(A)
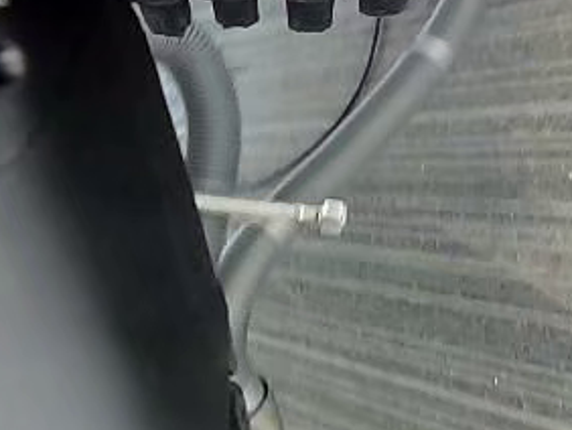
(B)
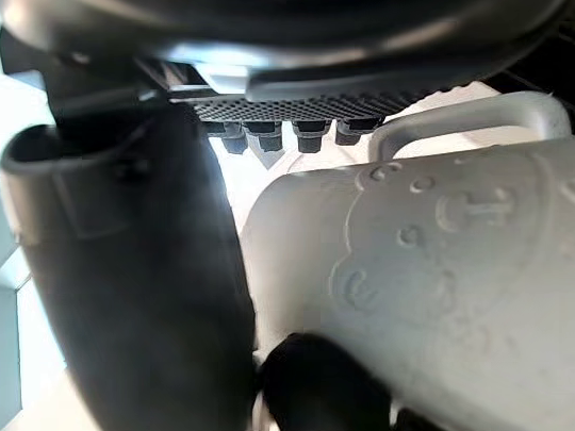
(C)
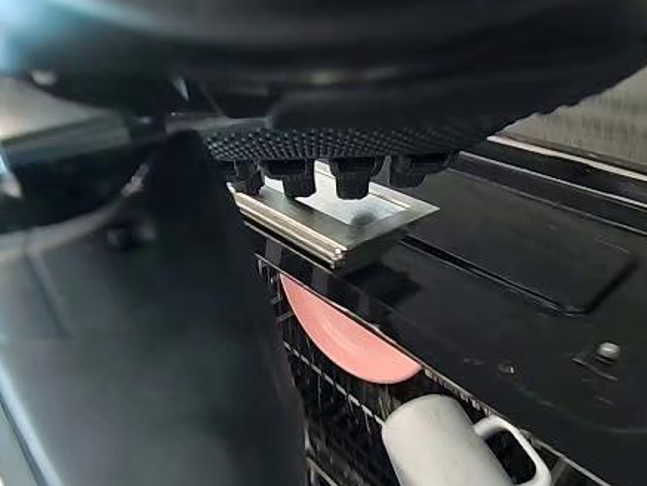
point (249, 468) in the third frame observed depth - 59 mm
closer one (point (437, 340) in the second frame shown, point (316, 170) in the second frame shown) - point (437, 340) in the second frame shown
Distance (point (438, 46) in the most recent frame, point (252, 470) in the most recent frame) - 58 mm
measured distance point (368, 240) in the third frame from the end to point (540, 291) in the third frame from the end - 227 mm
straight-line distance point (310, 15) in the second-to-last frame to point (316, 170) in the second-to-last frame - 50 mm
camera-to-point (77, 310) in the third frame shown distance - 48 mm
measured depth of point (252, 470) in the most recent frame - 60 mm
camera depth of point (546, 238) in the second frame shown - 50 mm
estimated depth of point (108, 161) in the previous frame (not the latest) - 49 mm
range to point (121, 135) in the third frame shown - 51 mm
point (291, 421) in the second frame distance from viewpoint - 73 mm
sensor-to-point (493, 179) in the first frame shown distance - 692 mm
